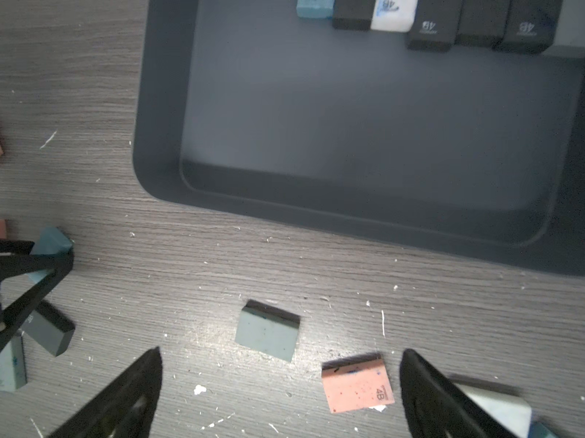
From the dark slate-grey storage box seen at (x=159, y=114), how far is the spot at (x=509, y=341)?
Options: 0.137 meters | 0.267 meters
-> 0.267 meters
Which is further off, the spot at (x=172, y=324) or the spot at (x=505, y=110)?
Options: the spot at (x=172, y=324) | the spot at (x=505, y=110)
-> the spot at (x=172, y=324)
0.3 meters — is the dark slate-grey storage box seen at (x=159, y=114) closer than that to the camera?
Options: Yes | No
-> Yes
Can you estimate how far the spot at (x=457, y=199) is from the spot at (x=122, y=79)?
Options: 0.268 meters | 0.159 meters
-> 0.268 meters
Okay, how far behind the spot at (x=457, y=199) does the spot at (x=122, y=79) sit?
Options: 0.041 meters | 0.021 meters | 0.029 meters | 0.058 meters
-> 0.041 meters
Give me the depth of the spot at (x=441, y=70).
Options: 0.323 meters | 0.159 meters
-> 0.159 meters
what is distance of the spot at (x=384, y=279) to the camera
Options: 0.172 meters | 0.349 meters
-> 0.172 meters
